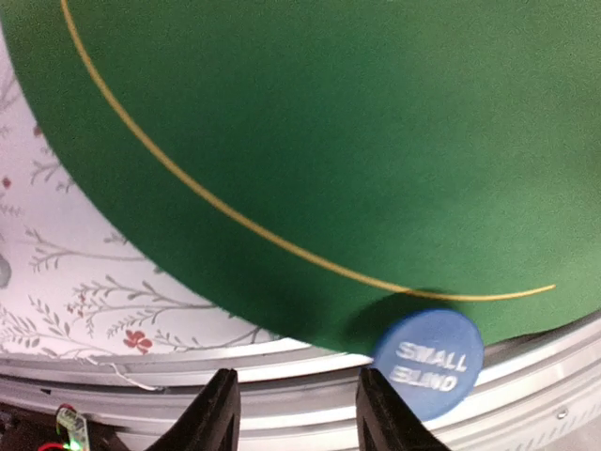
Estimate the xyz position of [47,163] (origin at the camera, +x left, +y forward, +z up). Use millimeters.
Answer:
(106, 105, 25)

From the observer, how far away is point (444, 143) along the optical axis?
100 millimetres

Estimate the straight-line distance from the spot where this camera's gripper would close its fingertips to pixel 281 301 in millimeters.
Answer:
33

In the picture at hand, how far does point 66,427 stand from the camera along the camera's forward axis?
0.148 m

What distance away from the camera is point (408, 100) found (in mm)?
96

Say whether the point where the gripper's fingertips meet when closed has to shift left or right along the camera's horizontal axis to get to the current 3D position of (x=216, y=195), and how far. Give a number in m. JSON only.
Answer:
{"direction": "left", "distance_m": 0.028}

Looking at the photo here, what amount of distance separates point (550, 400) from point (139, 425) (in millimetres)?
261

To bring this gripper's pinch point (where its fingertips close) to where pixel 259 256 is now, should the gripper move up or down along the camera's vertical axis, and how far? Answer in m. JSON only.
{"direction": "up", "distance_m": 0.040}

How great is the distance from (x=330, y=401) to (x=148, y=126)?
0.146 meters

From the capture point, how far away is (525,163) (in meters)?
0.100

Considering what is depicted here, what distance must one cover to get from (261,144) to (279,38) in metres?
0.035

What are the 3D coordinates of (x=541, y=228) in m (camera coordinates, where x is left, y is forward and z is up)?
(-0.102, 0.108, -0.003)

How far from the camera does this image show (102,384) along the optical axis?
163 mm

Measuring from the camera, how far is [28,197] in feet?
0.360

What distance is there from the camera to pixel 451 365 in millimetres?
103

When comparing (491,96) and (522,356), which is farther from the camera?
(522,356)

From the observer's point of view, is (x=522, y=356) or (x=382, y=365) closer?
(x=382, y=365)

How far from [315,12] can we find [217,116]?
47mm

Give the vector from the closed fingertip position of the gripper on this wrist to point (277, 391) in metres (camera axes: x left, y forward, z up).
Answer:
(0.011, 0.060, -0.038)

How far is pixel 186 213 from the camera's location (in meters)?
0.108

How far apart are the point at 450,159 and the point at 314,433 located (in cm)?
14.8

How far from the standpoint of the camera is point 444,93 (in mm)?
95

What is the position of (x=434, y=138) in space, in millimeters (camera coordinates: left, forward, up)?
(-46, 99, 28)

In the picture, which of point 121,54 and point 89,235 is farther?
point 89,235

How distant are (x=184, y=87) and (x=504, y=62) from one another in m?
0.114
